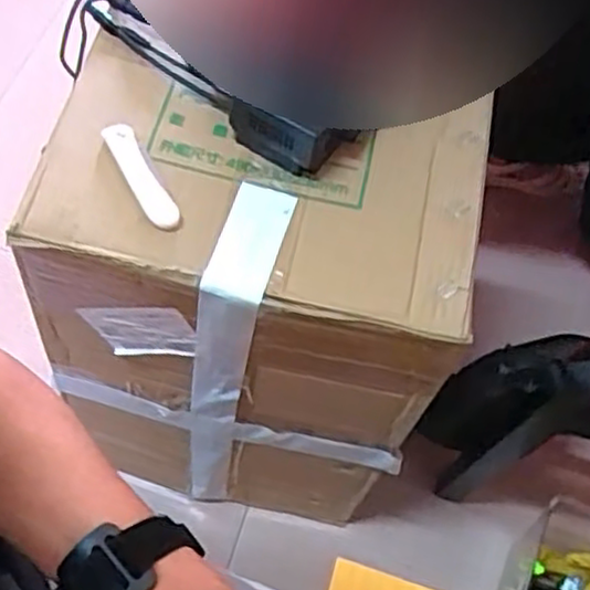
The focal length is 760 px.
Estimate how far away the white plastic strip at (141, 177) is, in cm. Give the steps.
Opposite edges: (111, 125), (172, 230)
Physical span: about 8.9 cm
Span in the image = sqrt((172 - 111)^2 + (230 - 125)^2) = 121 px
Depth = focal length * physical span / span in the image = 760 * 8.9 / 121 = 55.9 cm
